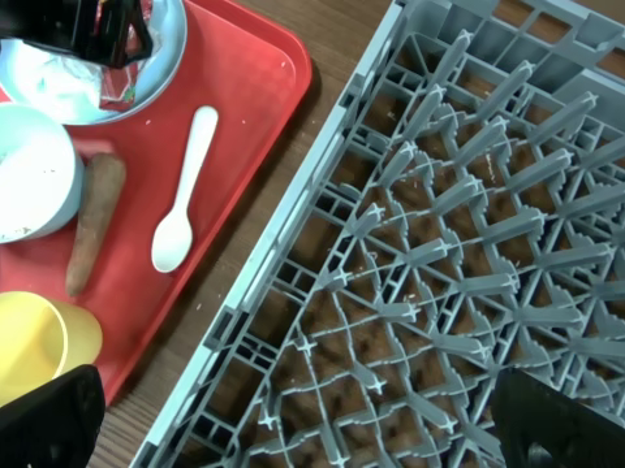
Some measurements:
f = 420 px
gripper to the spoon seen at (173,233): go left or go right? Left.
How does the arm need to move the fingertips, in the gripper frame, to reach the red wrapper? Left by 15.6 cm / up by 4.2 cm / forward by 30.9 cm.
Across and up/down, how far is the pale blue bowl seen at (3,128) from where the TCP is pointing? Left by 25.7 cm / up by 0.4 cm.
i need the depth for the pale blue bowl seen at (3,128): 36.2 cm.
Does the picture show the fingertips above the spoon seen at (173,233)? No.
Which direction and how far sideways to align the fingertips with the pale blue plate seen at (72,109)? Left by 21.1 cm.
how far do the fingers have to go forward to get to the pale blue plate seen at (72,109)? 32.7 cm.
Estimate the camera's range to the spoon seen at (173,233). 36.9 cm.
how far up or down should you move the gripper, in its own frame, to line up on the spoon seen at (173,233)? Down by 8.3 cm.
